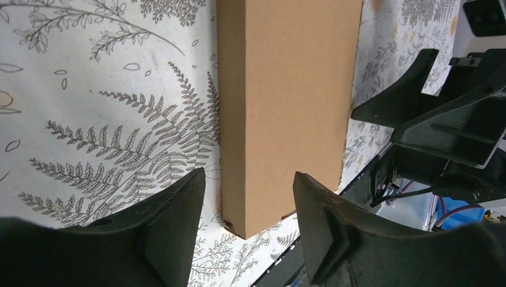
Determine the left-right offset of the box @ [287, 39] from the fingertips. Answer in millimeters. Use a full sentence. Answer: Seen from the wrist camera, the box @ [287, 39] is offset from the fingertips by 25 millimeters to the right.
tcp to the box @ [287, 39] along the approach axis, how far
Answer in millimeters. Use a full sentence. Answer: In the pointing direction, the distance still to close between the jaws and the box @ [287, 39] is 88 millimeters.
